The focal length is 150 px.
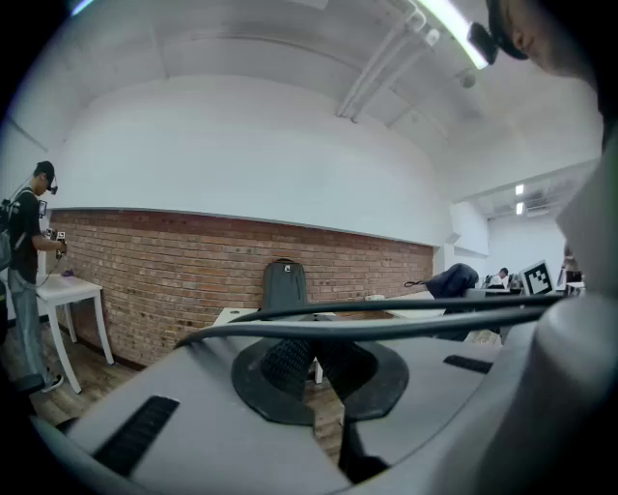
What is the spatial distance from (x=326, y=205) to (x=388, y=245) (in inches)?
35.24

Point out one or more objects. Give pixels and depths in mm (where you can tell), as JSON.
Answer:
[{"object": "backpack", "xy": [285, 285], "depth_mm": 927}, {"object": "person", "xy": [27, 267]}]

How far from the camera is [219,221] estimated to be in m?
0.995

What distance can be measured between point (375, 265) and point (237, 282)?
1.284 metres

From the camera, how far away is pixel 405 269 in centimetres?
157.3

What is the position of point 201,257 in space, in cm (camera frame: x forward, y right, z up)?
(93.0, -79.6, -8.5)

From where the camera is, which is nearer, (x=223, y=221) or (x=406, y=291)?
(x=223, y=221)

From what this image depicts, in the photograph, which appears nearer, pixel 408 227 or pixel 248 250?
pixel 248 250

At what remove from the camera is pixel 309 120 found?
1136mm

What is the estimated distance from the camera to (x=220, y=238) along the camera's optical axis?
990 millimetres

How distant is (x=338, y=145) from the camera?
1209 millimetres

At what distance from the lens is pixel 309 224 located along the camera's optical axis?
42.63 inches

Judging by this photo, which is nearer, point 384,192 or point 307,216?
point 307,216

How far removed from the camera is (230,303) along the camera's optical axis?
3.178 ft

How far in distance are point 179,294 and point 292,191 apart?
1150mm

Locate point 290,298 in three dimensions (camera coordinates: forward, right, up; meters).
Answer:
(0.895, -0.123, -0.333)

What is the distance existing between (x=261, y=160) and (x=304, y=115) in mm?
708

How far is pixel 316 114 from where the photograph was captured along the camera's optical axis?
116.9 cm
